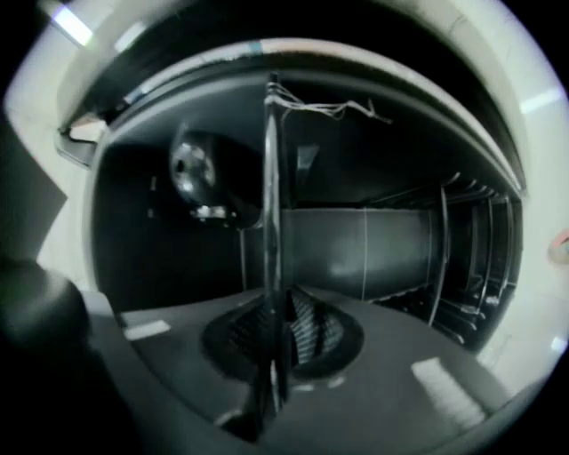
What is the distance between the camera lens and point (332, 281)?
1.069ft

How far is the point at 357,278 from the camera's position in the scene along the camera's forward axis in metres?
0.33

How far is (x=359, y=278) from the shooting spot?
1.069 feet

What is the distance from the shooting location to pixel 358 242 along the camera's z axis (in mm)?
328

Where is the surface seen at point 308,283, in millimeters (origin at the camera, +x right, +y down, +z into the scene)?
(59, 152, 326)

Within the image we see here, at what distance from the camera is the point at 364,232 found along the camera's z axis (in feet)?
1.07

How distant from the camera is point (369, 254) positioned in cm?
32.6

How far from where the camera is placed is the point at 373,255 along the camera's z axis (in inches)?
12.83

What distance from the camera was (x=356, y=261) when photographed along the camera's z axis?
12.87 inches

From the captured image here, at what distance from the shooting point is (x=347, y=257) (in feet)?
1.07
